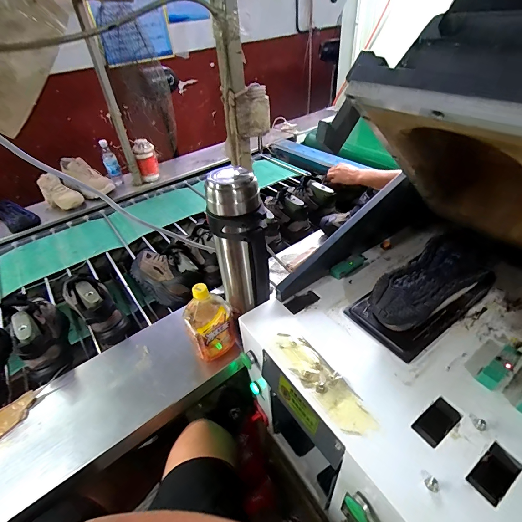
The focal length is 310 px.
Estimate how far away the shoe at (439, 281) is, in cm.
58.5
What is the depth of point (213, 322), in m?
0.643
